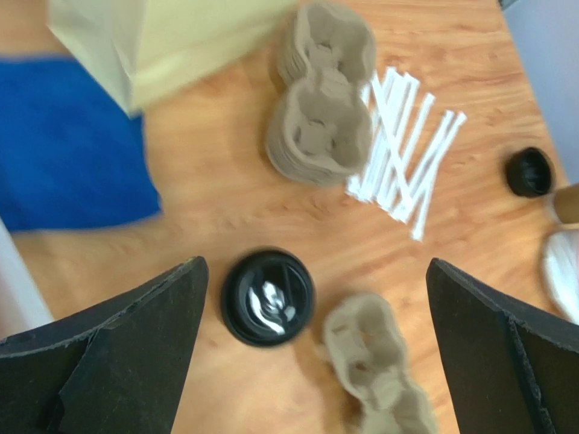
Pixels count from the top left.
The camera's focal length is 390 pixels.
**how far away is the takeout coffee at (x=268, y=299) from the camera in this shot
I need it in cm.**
Approximately 33.4 cm.

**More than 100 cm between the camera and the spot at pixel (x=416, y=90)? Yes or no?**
No.

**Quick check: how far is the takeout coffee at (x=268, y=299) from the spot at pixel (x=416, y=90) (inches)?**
Approximately 18.0 in.

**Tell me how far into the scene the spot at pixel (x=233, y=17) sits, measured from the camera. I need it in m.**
Approximately 0.390 m.

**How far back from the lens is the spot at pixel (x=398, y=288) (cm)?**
Approximately 52.2 cm.

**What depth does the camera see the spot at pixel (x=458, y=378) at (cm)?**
Approximately 11.2 cm.

